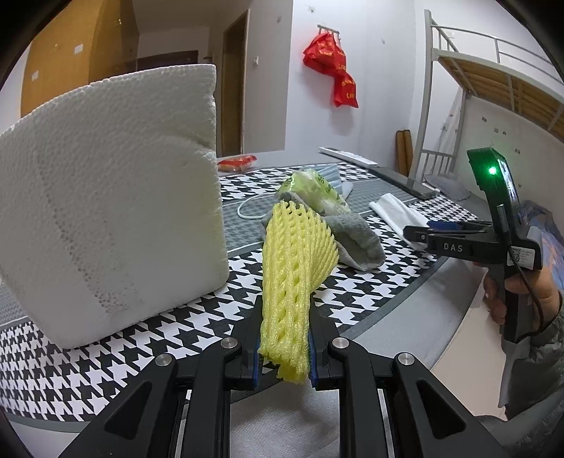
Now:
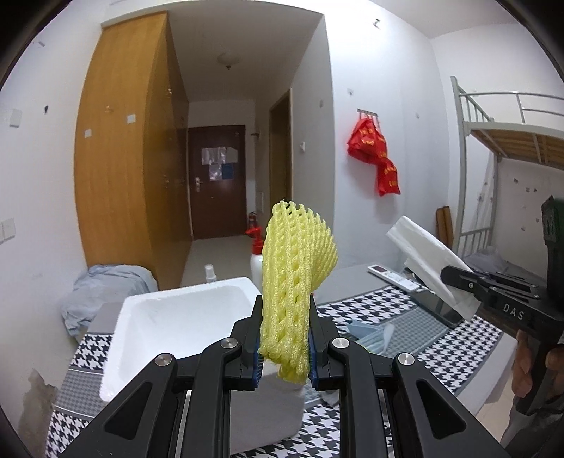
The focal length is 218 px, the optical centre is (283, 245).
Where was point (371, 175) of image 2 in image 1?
[327, 85]
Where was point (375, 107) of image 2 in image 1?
[337, 25]
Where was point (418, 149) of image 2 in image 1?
[381, 71]
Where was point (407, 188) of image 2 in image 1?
[365, 103]
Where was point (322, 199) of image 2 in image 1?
[274, 108]
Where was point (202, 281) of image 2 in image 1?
hidden
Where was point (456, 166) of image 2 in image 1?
[421, 94]
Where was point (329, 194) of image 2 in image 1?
[281, 102]
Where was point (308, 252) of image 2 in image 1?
moved
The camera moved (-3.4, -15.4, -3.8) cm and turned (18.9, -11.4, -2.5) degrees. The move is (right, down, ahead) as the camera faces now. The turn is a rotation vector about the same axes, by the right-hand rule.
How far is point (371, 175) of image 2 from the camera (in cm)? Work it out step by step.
Match in image 1: (327, 85)
Lens distortion: too large to triangulate
Depth ≈ 148.9 cm
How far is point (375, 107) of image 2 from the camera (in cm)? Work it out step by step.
Match in image 1: (337, 25)
Lens distortion: too large to triangulate
Depth ≈ 134.4 cm
